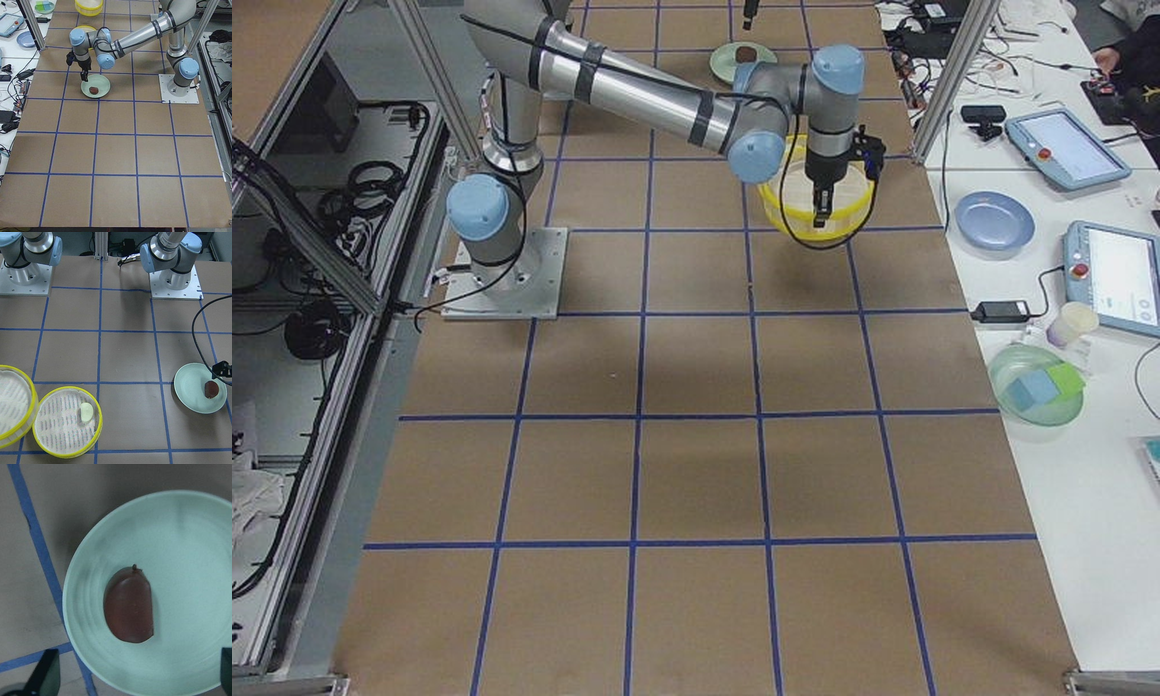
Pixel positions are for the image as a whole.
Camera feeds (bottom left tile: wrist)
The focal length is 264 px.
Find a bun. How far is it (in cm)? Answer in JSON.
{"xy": [130, 606], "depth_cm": 21.4}
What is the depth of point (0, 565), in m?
0.24
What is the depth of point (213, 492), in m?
0.24
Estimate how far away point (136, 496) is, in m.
0.24
